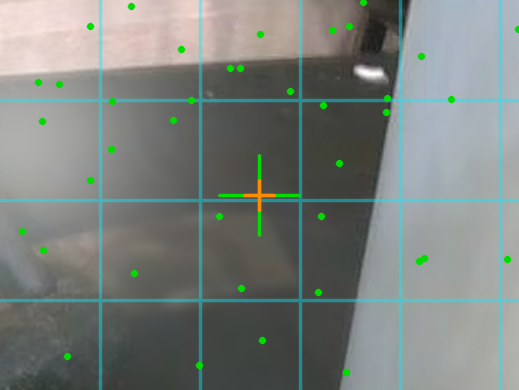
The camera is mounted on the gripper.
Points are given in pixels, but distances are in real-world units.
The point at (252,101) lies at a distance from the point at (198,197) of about 119 mm.
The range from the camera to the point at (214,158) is 396 mm.
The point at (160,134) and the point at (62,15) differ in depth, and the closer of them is the point at (160,134).
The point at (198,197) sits 360 mm from the camera.
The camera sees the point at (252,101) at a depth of 460 mm.
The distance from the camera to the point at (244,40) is 899 mm.
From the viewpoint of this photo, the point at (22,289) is 202 mm away.
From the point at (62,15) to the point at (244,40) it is 211 mm.
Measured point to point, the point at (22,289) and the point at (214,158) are 203 mm apart.
